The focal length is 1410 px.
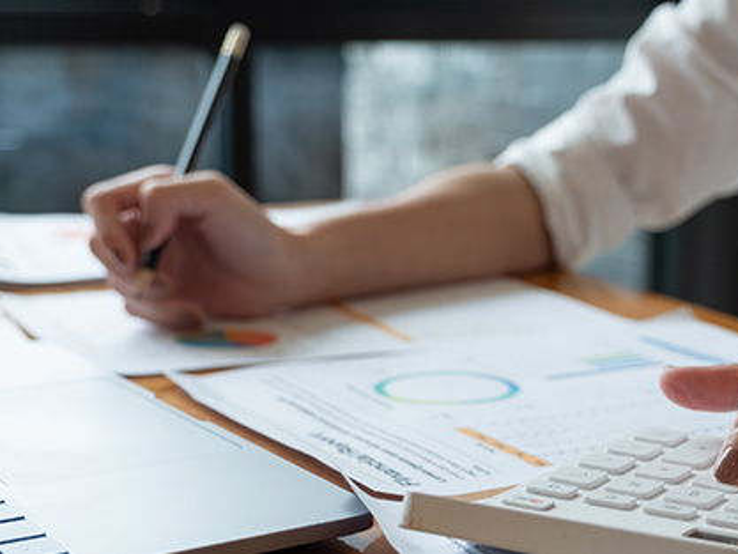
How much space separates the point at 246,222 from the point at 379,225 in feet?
0.39

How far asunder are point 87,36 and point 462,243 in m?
1.23

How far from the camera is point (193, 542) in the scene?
1.71 feet

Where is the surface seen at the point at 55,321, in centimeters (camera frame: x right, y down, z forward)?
(-21, 3, 97)

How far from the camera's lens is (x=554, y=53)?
259cm

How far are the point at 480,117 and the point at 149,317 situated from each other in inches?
68.7

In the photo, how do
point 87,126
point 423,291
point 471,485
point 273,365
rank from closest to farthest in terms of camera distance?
point 471,485 → point 273,365 → point 423,291 → point 87,126

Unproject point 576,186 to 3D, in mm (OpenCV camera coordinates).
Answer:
(166, -73, 1122)

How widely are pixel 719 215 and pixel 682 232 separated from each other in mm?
80

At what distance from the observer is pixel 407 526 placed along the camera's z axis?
0.51m

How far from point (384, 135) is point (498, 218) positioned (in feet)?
4.92

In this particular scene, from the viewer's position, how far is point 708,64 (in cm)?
113

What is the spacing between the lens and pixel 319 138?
2.49 meters

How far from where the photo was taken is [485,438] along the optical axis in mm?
691

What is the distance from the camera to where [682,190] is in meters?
1.16

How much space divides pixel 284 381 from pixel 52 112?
1.60 meters

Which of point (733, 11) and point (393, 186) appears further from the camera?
point (393, 186)

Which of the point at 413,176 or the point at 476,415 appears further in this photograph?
the point at 413,176

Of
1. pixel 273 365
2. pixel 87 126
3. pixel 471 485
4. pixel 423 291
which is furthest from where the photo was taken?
pixel 87 126

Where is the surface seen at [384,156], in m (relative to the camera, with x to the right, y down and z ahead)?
(0.03, -0.22, 2.58)

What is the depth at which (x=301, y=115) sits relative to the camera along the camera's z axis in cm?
245

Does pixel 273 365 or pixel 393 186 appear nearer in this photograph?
pixel 273 365

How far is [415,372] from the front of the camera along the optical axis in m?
0.82
